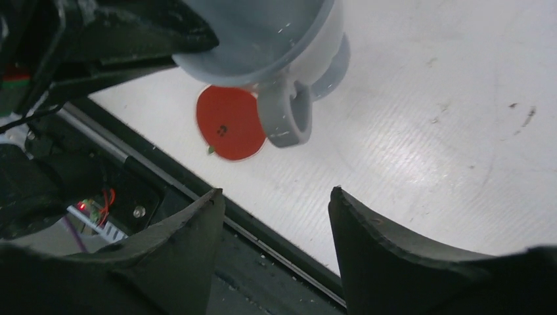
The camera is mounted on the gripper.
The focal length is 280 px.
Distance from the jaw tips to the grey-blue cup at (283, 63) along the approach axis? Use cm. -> 2.0 cm
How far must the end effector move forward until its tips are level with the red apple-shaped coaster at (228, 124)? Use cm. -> 14.2 cm
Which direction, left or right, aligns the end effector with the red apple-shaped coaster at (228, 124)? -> Left
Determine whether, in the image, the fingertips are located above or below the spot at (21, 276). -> Above
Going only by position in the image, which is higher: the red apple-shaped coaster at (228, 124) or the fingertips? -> The red apple-shaped coaster at (228, 124)
